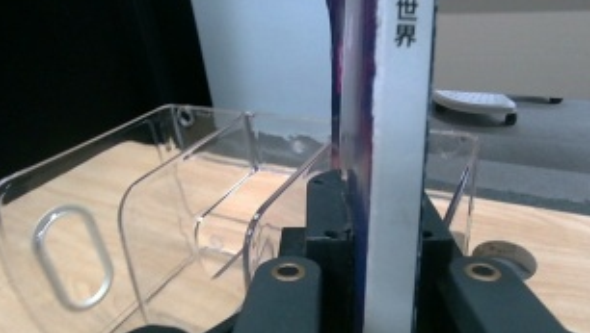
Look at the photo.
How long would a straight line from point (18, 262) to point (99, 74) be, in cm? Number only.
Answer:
148.5
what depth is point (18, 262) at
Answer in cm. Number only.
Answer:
25.8
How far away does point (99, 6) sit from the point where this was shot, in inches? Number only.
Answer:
59.9
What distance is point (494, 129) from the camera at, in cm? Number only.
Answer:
187.5
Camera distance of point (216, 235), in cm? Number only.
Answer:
41.2
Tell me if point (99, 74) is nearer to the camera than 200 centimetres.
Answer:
yes
